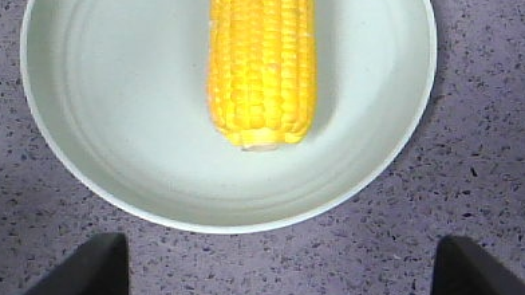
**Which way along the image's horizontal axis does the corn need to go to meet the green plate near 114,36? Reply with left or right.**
Left.

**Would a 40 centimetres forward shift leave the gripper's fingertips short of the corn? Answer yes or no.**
No.

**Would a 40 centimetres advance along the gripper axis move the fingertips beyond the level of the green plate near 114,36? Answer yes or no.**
Yes.

